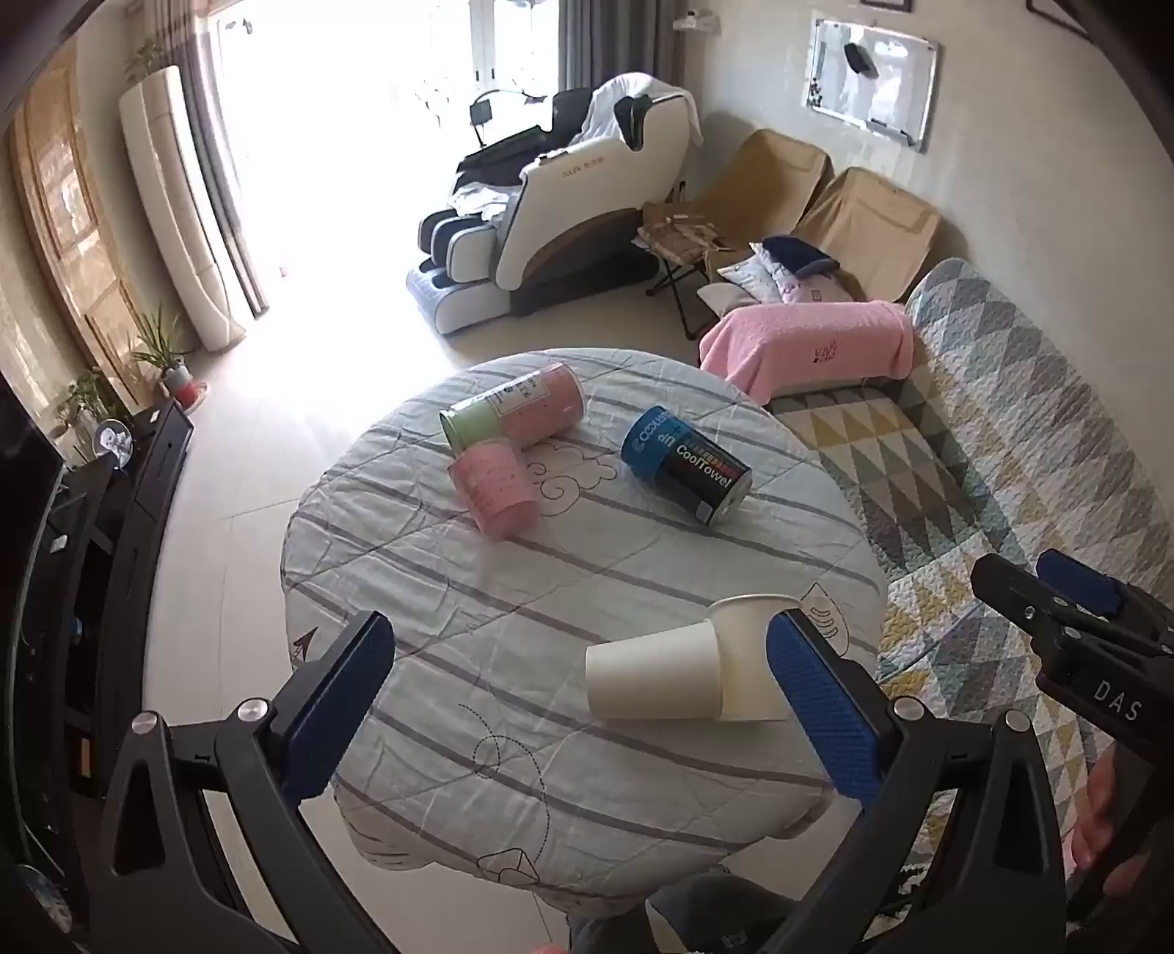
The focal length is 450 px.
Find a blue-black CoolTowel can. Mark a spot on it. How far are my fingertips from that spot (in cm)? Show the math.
Where the fingertips would meet: at (575, 600), depth ≈ 13.1 cm
Blue-black CoolTowel can: at (687, 467), depth ≈ 38.2 cm
Forward = object depth - fingertip depth = 38.2 - 13.1 = 25.1 cm
Right of the fingertips ≈ 9.5 cm
Down from the fingertips ≈ -4.8 cm
Distance = sqrt(forward^2 + right^2 + down^2) = sqrt(25.1^2 + 9.5^2 + (-4.8)^2) = 27.3 cm
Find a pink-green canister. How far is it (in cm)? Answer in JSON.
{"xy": [514, 415], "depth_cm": 41.6}
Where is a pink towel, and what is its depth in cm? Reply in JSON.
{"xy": [808, 349], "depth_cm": 91.2}
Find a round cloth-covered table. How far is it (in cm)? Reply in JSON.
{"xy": [456, 588], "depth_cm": 36.9}
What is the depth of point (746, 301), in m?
1.290
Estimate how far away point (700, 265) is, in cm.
147.3
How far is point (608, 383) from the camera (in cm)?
52.1
